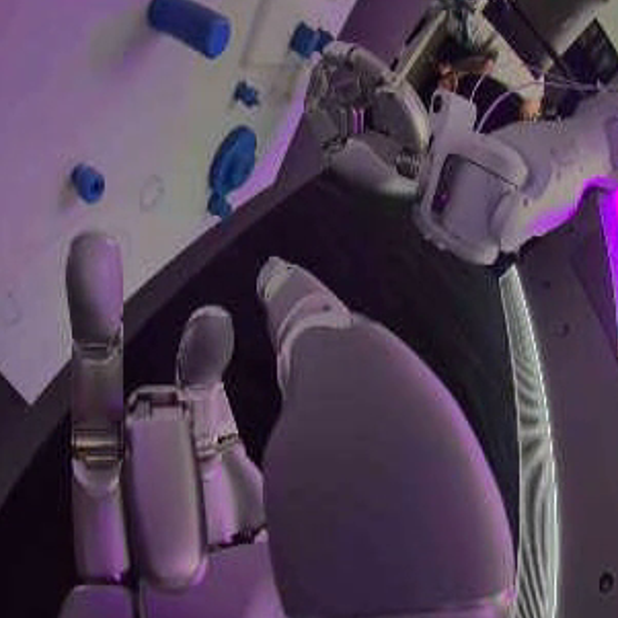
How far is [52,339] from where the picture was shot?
5.69 inches

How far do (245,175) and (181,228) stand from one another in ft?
0.26

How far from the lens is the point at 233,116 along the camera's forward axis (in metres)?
0.22

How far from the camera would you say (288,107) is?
30.4 centimetres

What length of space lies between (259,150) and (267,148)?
0.02 metres

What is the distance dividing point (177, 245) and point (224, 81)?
0.14 meters

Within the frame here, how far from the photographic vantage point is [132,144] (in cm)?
13.5

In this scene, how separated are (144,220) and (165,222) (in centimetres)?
3.2

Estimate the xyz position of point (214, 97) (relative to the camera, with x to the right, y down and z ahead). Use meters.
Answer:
(-0.065, -0.129, 0.182)

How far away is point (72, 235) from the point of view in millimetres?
125

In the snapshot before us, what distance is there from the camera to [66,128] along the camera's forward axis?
0.09 meters

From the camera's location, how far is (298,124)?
1.220 ft

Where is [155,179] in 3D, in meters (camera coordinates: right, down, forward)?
(-0.107, -0.079, 0.176)

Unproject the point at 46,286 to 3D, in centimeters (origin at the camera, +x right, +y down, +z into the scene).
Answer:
(-15.4, -2.0, 11.9)

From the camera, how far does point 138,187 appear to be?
16.3 cm

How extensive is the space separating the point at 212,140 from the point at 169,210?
6.0cm

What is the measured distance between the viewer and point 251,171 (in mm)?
283
